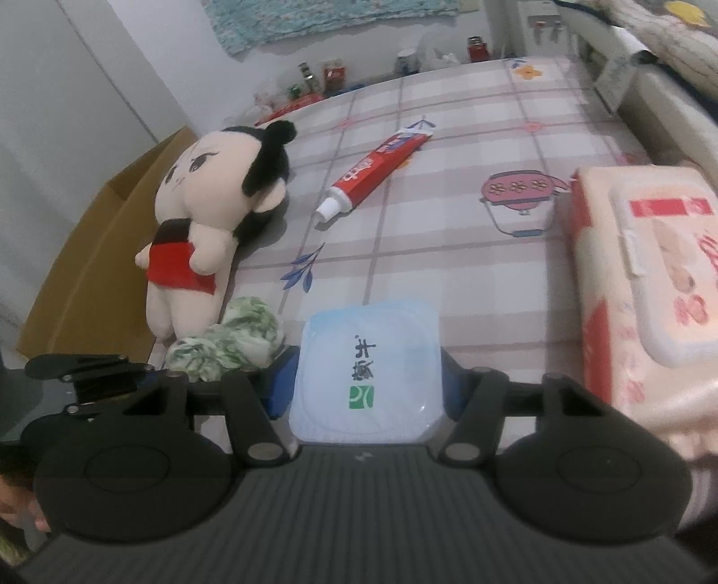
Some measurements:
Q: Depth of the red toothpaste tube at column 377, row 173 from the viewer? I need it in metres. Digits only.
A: 0.296
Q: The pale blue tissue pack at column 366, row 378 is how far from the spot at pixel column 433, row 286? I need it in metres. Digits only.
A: 0.129
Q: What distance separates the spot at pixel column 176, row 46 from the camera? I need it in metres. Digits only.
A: 1.129
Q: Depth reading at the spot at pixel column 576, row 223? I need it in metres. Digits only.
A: 0.173
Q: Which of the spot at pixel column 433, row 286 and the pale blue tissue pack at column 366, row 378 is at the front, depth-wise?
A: pale blue tissue pack at column 366, row 378
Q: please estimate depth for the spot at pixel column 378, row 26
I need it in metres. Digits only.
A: 1.288
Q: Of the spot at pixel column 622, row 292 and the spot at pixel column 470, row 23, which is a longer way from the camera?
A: spot at pixel column 470, row 23
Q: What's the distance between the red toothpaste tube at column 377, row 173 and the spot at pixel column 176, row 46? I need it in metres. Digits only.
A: 1.636
